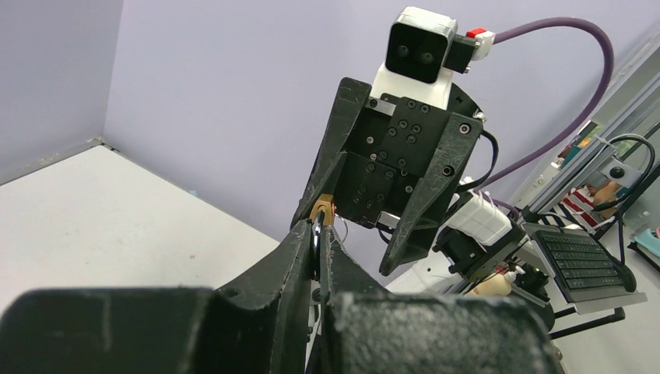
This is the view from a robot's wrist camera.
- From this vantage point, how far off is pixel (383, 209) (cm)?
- ~25.2 centimeters
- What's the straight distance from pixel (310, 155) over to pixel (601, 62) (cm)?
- ~64.3 centimeters
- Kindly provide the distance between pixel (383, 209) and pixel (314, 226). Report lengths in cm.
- ~11.2 centimeters
